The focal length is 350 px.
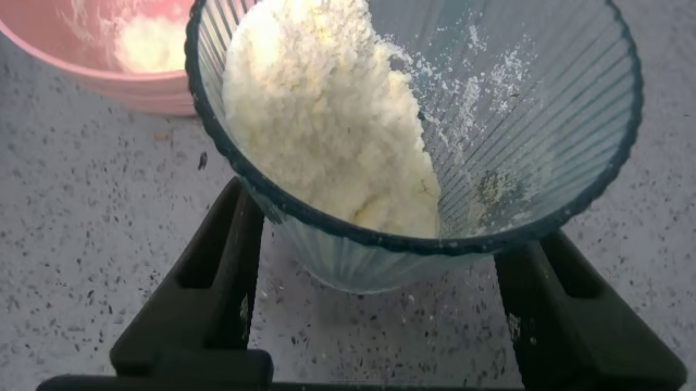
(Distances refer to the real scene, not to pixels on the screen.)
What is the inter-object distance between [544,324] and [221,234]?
0.082 metres

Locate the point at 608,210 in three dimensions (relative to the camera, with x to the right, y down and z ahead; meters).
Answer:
(0.164, 0.007, 0.218)

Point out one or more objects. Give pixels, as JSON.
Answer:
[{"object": "pink bowl", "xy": [98, 71]}, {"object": "cup", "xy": [533, 120]}]

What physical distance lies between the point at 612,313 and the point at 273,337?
0.146 metres

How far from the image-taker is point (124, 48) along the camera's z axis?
209mm

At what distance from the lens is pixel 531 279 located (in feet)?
0.288

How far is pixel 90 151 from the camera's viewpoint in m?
0.201

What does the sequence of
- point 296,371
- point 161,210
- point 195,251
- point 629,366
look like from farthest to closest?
point 161,210
point 296,371
point 195,251
point 629,366

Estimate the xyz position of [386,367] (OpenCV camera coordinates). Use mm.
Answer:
(21, 85, 177)

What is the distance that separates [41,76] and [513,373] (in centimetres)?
32.1

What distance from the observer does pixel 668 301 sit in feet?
0.662

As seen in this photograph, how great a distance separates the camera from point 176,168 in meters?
0.202

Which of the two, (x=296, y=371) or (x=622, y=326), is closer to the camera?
(x=622, y=326)

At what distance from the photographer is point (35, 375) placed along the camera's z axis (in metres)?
0.163

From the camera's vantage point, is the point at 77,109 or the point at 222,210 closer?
the point at 222,210

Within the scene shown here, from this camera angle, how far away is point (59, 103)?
20.9 cm

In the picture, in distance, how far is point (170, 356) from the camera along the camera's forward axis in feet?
0.204

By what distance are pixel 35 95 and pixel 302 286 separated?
19.8 cm
